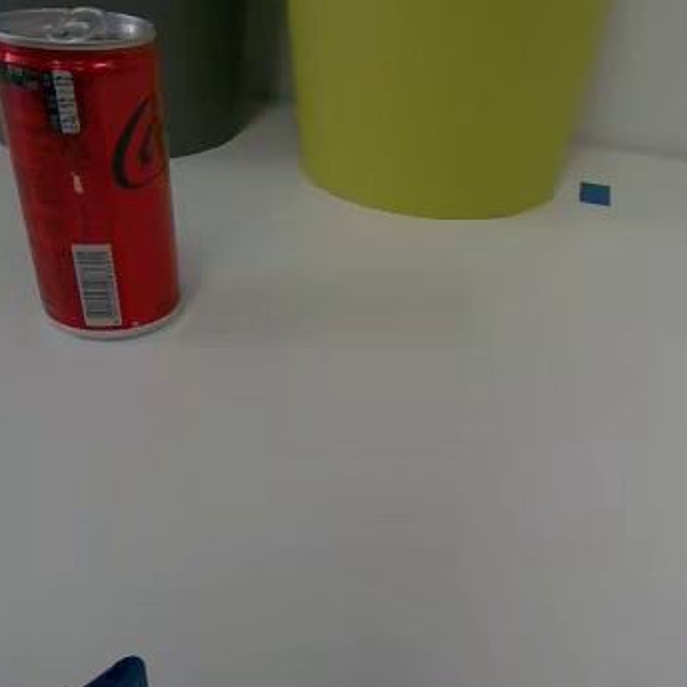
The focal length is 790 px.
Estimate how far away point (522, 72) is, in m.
0.38
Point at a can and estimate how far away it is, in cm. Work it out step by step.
Location: (86, 174)
Edge pixels: (67, 9), (107, 334)
Size in pixels = √((107 - 67)² + (334 - 9)²) = 327 px
Physical size ≈ 11.0 cm
Depth = focal length · physical size / size in pixels = 790 · 11.0 / 327 = 26.6 cm
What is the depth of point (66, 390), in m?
0.27
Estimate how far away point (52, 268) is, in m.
0.28
